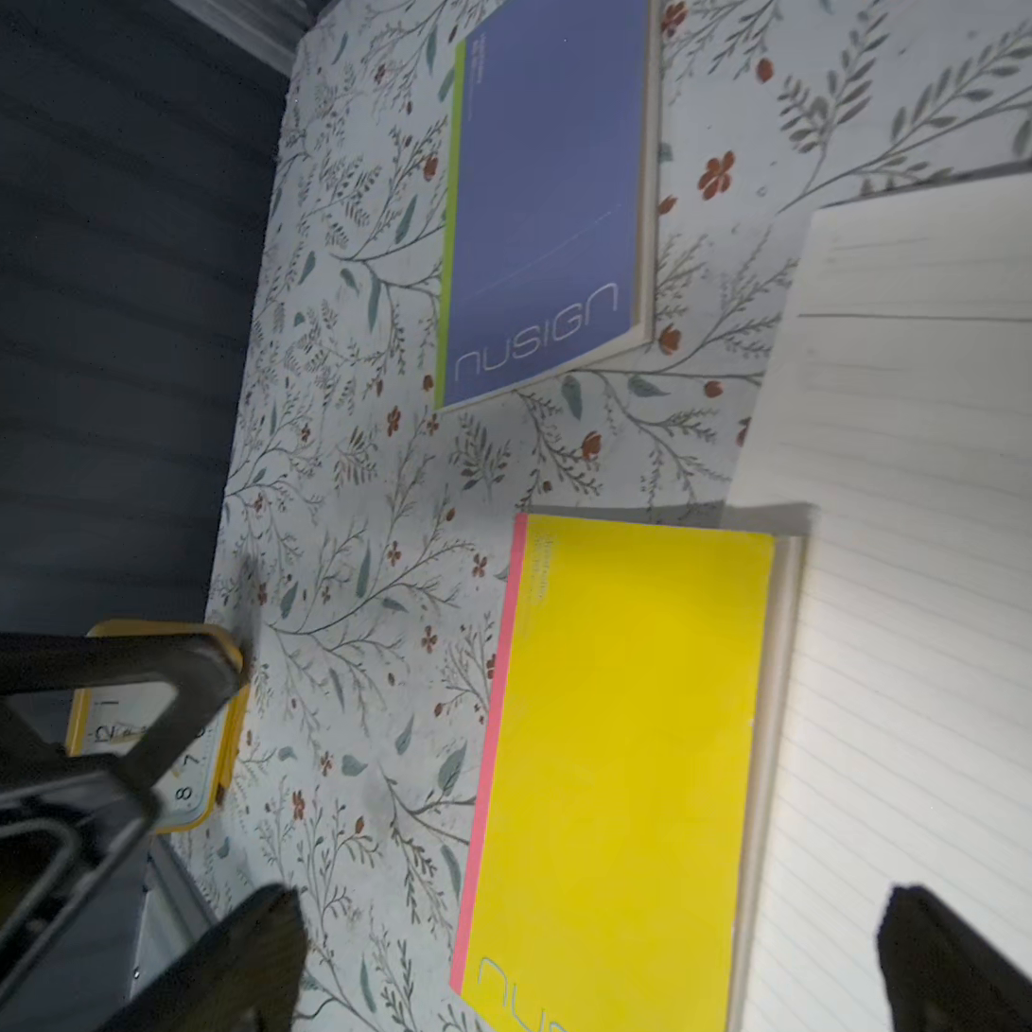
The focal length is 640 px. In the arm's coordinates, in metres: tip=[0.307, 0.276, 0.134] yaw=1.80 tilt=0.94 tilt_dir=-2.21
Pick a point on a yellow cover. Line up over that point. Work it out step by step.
Yellow cover: pixel (621, 747)
Spot straight below the gripper: (872, 816)
Error right in the picture ≈ -0.091 m
Error up in the picture ≈ 0.013 m
Picture right, in the arm's axes = (cos(yaw), sin(yaw)) = (cos(1.80), sin(1.80)) = (-0.227, 0.974)
Picture up, in the arm's axes = (-sin(yaw), cos(yaw)) = (-0.974, -0.227)
Move = error right × picture right + error up × picture up = -0.091 × (-0.227, 0.974) + 0.013 × (-0.974, -0.227) = (0.008, -0.092) m
Target = tip + move = (0.307, 0.276) + (0.008, -0.092) = (0.315, 0.184) m
Length of the move = √(0.008² + (-0.092)²) = 0.092 m
Lined up to begin with (within 0.02 m)? 0.092 ≥ 0.02, so no
